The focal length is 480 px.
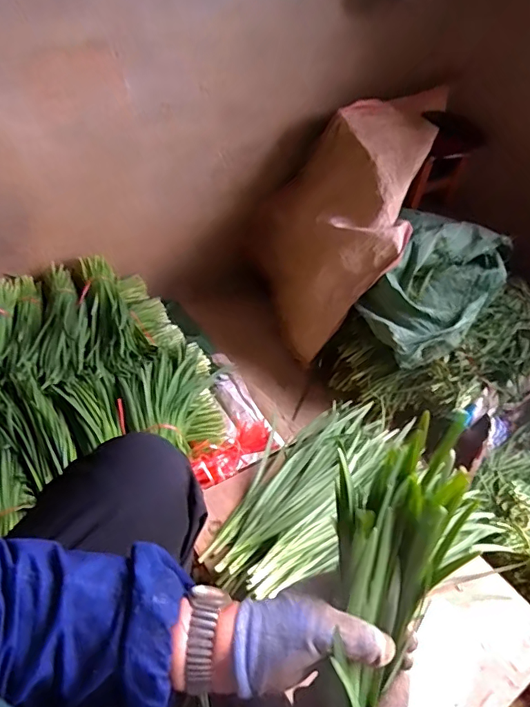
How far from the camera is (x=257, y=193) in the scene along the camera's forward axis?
150.8cm

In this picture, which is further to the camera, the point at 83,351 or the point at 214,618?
the point at 83,351

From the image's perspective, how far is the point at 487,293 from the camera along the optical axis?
3.871ft

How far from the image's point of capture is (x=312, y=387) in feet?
4.368

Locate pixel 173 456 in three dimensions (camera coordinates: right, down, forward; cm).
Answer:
(-10.1, 11.4, 52.9)

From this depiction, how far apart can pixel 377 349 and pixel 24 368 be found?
2.697 feet

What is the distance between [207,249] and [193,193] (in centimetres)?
19.7

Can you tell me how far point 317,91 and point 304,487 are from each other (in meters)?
1.121

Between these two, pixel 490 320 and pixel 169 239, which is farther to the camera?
pixel 169 239

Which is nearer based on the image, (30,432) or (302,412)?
(30,432)

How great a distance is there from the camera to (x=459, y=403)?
1.126 meters

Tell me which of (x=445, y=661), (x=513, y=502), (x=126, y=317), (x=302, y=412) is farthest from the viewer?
(x=302, y=412)

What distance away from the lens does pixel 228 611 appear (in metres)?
0.364

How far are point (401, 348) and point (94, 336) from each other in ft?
2.294

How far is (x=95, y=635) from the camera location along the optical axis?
0.336 m

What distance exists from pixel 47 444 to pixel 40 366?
0.771 feet

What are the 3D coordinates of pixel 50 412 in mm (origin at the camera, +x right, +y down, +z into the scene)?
(-410, 112, 904)

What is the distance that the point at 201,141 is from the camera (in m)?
1.339

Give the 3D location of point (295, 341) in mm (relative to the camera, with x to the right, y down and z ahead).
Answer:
(84, -33, 1338)

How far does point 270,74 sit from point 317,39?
0.510 feet

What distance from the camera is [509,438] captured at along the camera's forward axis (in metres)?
1.214

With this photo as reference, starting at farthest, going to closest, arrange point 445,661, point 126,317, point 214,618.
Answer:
point 126,317, point 445,661, point 214,618

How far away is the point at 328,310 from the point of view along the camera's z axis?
1.243 m
